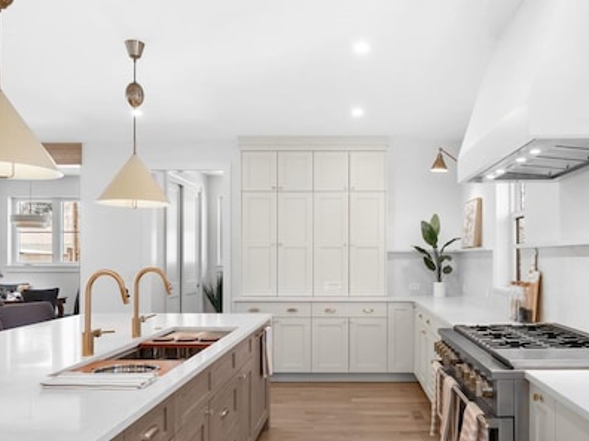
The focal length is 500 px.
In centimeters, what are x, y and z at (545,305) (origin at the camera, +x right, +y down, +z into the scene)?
(161, 54, 300)

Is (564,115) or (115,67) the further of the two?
(115,67)

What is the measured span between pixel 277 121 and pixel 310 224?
1.16m

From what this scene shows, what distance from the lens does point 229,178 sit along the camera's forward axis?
5747 mm

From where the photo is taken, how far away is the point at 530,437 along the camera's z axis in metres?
1.73

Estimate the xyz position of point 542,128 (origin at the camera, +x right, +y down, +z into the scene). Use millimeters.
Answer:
(924, -344, 1791)

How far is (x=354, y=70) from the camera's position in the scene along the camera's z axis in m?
3.58

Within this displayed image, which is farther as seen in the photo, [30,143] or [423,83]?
[423,83]

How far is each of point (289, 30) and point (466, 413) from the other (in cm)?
230

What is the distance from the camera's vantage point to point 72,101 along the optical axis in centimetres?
455

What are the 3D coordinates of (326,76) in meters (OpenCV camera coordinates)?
(0.25, -1.05, 3.73)

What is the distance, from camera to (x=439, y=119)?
15.5ft

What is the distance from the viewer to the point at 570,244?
2397 millimetres

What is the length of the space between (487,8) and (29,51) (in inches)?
112

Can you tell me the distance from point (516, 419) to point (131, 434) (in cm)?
137

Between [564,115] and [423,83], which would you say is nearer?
[564,115]

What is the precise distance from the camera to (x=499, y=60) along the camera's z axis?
2466 mm

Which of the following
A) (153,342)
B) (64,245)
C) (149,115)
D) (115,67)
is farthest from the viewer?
(64,245)

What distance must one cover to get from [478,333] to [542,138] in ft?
3.94

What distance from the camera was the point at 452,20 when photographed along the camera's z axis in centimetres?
276

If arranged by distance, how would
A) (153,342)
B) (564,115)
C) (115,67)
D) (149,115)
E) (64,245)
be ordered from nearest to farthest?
(564,115)
(153,342)
(115,67)
(149,115)
(64,245)

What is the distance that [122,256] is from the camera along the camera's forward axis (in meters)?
5.92

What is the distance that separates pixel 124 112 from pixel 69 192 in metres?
4.89
